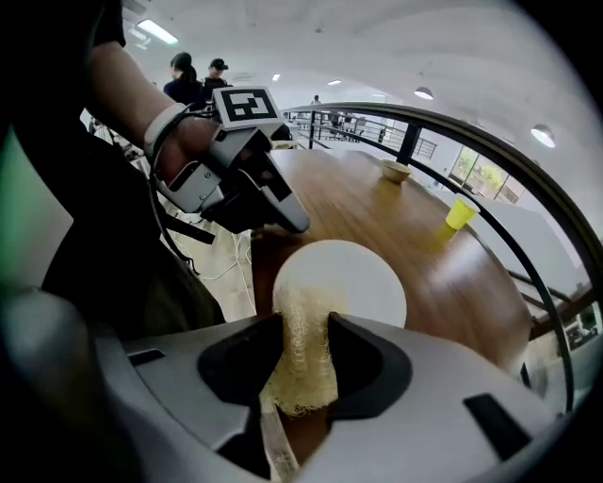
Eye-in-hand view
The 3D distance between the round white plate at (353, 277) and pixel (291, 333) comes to 10.9 cm.
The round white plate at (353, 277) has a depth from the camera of 17.2 cm.
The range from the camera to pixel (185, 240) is 123.1 cm.
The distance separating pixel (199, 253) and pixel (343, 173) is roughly 133.2 cm.
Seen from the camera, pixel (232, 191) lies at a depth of 14.9 cm.
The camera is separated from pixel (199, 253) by 113.4 cm.
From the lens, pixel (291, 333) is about 9.4 cm away.
